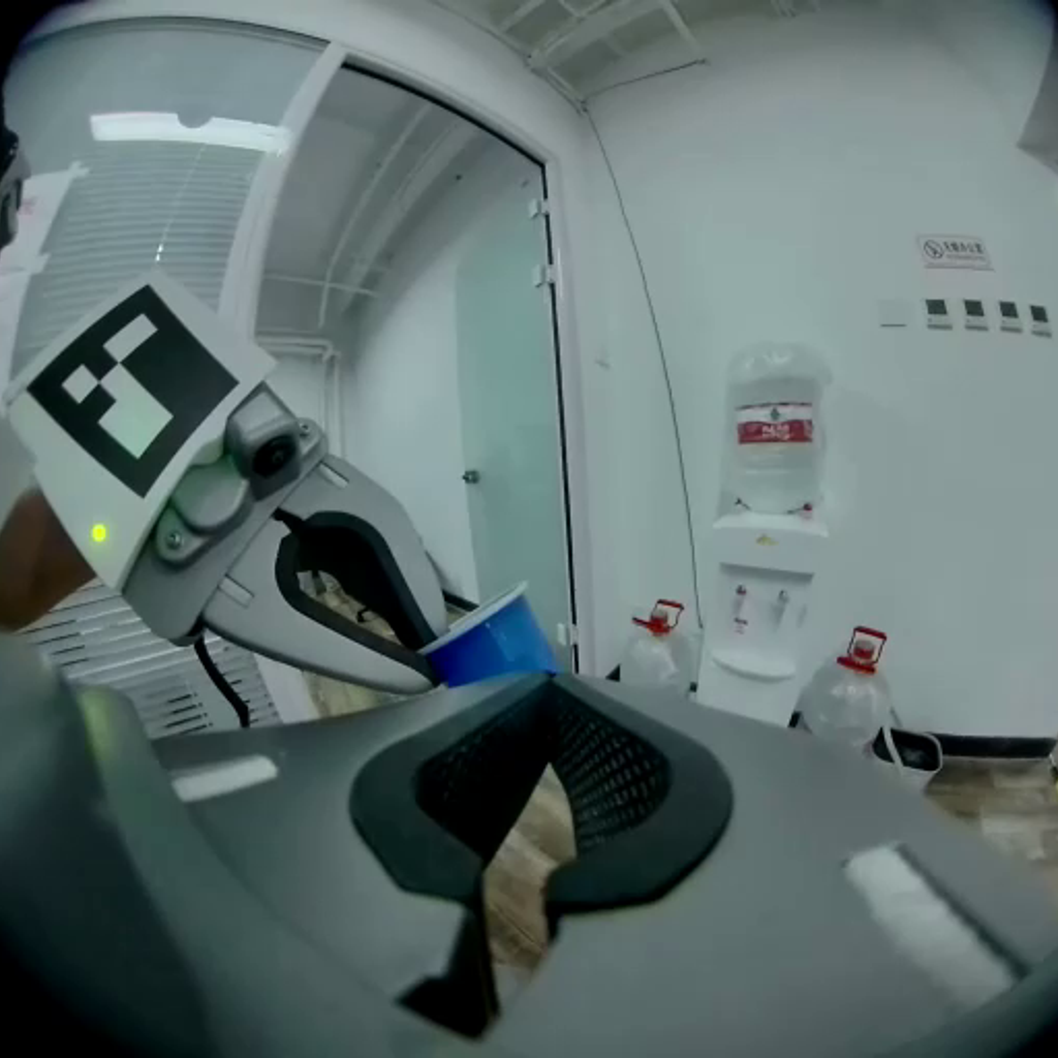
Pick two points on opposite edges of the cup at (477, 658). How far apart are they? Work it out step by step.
Physical size ≈ 5.4 cm
Edge pixels: (438, 677), (541, 628)
Apparent size = √((541 − 438)² + (677 − 628)²) = 114 px
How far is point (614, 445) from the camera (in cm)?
123.0
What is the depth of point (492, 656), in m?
0.130
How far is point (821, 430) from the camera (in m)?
0.651
